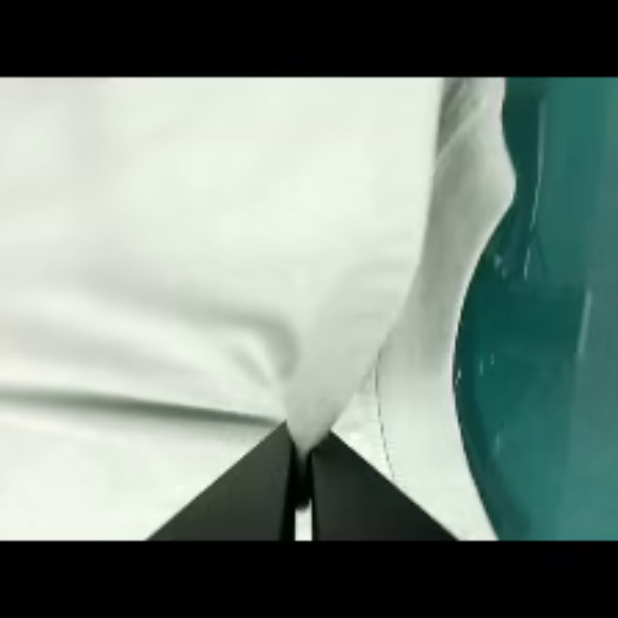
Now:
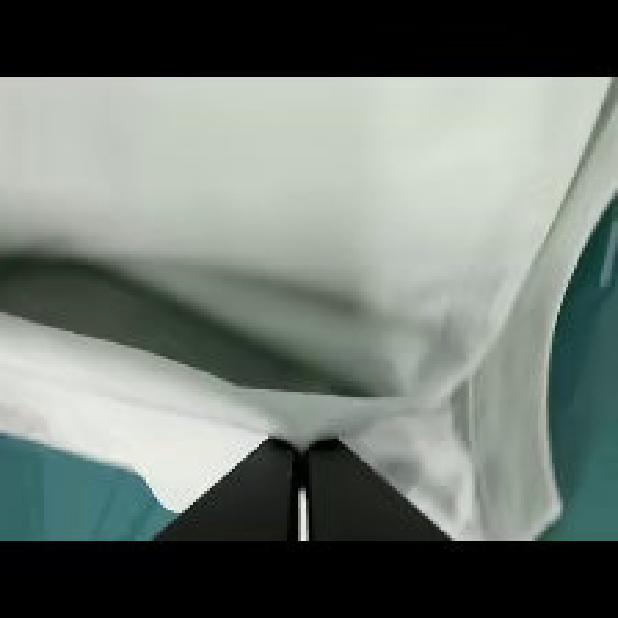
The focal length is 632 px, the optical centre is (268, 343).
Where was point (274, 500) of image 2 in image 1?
on the gripper
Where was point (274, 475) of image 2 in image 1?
on the gripper
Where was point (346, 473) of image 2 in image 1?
on the gripper
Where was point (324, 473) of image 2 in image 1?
on the gripper
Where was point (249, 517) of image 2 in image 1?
on the gripper
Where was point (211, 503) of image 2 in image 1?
on the gripper
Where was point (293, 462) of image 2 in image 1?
on the gripper
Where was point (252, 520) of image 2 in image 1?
on the gripper
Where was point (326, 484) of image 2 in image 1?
on the gripper
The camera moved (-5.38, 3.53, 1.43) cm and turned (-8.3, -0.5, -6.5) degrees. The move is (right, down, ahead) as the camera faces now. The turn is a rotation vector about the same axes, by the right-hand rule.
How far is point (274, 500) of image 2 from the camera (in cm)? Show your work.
Match in image 1: it moves with the camera, so can't triangulate
Depth ≈ 11.7 cm
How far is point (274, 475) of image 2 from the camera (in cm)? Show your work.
Match in image 1: it moves with the camera, so can't triangulate
Depth ≈ 12.9 cm
